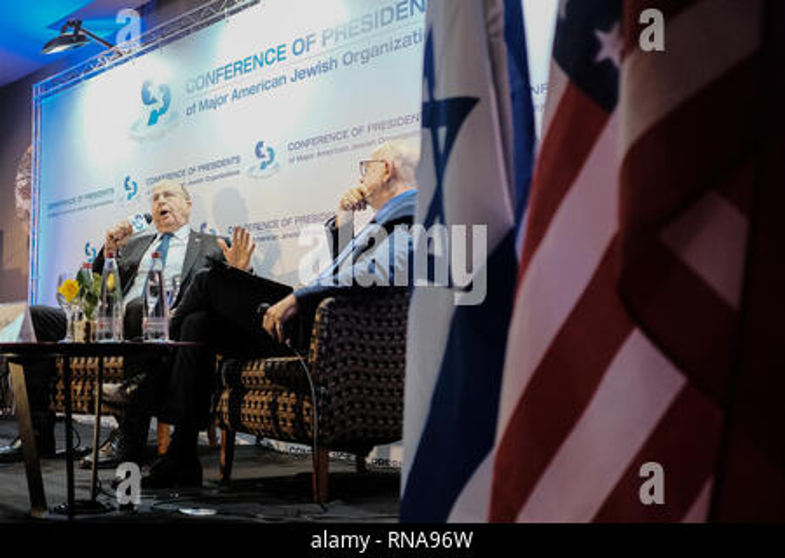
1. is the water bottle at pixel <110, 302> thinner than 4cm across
no
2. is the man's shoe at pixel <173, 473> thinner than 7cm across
no
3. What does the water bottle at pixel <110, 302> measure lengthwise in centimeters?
29
